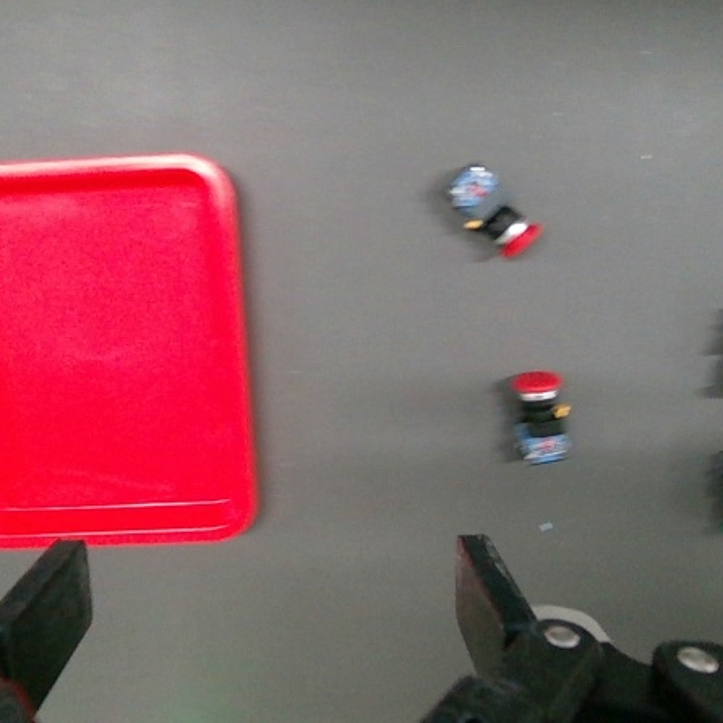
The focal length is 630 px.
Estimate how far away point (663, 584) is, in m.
0.58
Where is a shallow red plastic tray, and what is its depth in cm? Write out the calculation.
Position in the image: (77, 284)
Edge pixels: (65, 161), (93, 542)
Size in pixels = √((93 − 65)² + (542 − 161)²) = 382 px
True size ≈ 33.2 cm
Depth = focal length × true size ÷ size in pixels = 630 × 33.2 ÷ 382 = 54.8 cm
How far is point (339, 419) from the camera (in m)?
0.56
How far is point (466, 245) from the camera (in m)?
0.53
